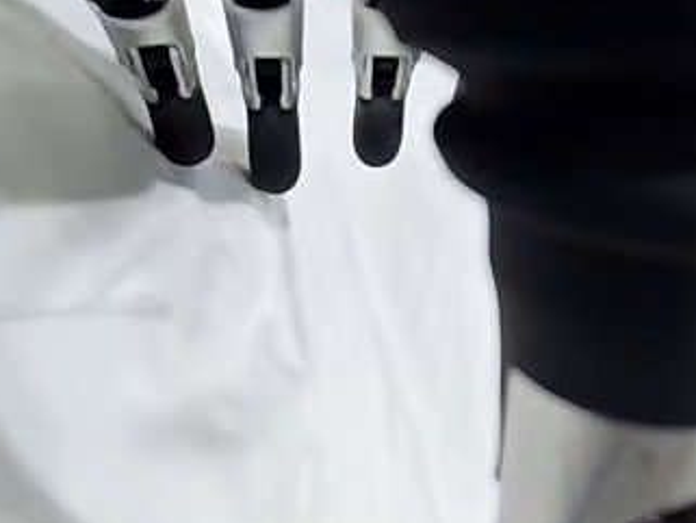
What's the distance from my viewpoint to point (20, 335)?
Options: 6.9 centimeters | 10.8 centimeters
10.8 centimeters

How far away from the viewer does point (239, 222) sit?
Options: 18.0 centimeters | 34.3 centimeters | 65.3 centimeters
18.0 centimeters

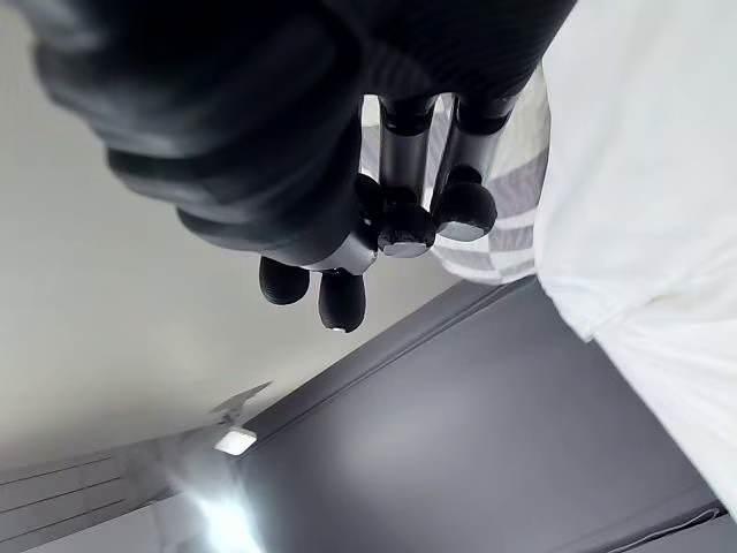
What's the distance from my viewpoint to point (503, 361)?
Options: 249.1 centimeters | 127.1 centimeters | 64.8 centimeters
127.1 centimeters

How far away from the viewer does point (464, 529) sit?
Options: 568.1 centimeters | 128.0 centimeters | 269.7 centimeters
128.0 centimeters

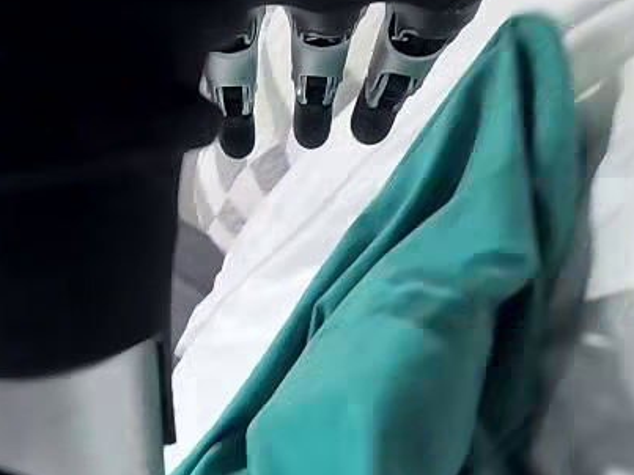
What's the distance from my viewpoint to point (623, 228)?
Options: 18.0 centimeters | 25.9 centimeters
18.0 centimeters

How far away from the viewer does point (587, 180) sit?
Options: 13.6 centimeters | 9.3 centimeters | 20.1 centimeters
20.1 centimeters

